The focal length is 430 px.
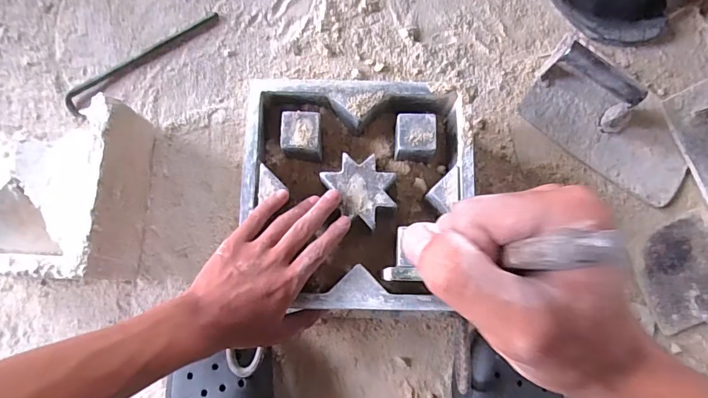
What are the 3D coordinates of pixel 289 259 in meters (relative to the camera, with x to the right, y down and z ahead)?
(-0.058, 0.054, 0.389)

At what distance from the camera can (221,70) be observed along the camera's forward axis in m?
0.587

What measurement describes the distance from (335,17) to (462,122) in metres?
0.271

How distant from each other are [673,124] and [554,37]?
0.617ft

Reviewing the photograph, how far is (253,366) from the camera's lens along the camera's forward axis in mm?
445

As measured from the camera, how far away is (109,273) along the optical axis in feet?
1.531

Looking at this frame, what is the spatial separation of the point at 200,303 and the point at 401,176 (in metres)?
0.235

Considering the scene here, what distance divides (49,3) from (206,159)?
1.061 ft

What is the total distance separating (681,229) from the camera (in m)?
0.526

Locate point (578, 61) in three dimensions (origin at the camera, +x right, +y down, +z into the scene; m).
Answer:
(0.264, -0.162, 0.508)

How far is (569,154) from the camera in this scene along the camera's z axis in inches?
22.17

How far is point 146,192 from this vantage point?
0.544 meters

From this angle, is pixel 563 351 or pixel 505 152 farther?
pixel 505 152

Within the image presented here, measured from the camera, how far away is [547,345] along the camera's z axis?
148 mm

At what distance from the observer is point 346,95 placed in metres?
0.437

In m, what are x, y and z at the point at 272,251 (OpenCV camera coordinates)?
(-0.073, 0.047, 0.387)

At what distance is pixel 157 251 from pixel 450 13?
1.647 ft

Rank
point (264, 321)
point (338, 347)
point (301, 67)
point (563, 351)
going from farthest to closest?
point (301, 67) > point (338, 347) > point (264, 321) > point (563, 351)

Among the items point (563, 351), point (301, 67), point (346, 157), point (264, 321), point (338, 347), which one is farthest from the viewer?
point (301, 67)

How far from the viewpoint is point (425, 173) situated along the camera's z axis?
472 mm

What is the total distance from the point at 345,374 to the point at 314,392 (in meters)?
0.041

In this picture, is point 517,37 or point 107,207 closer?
point 107,207

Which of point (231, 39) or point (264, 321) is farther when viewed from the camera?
point (231, 39)
